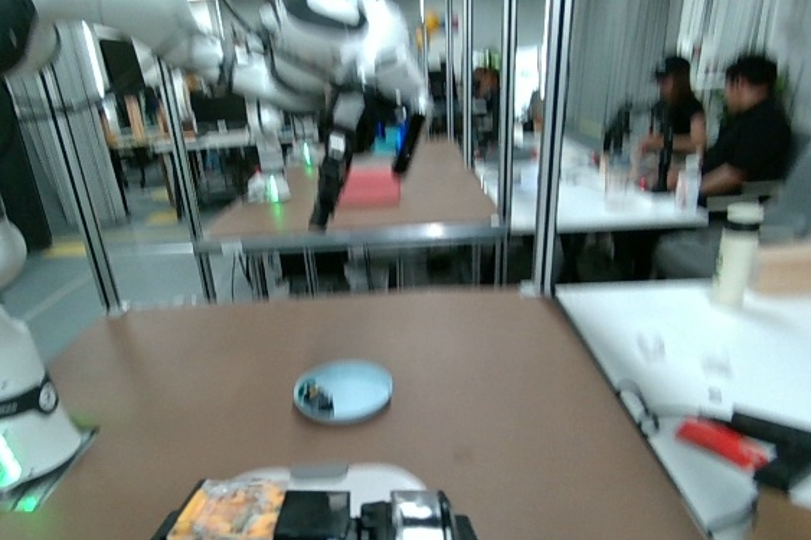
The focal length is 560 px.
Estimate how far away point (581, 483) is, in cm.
78.4
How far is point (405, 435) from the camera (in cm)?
91.3
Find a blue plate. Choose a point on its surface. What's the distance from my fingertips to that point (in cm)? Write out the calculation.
Where the fingertips would meet: at (324, 539), depth ≈ 16.4 cm
Blue plate: at (343, 392), depth ≈ 102.8 cm
Ahead = object depth - fingertip depth = 102.8 - 16.4 = 86.4 cm
Right of the fingertips ≈ -2.1 cm
Down from the fingertips ≈ 4.3 cm
Straight-line distance = √(ahead² + right² + down²) = √(86.4² + (-2.1)² + 4.3²) = 86.5 cm
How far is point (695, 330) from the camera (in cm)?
118.2
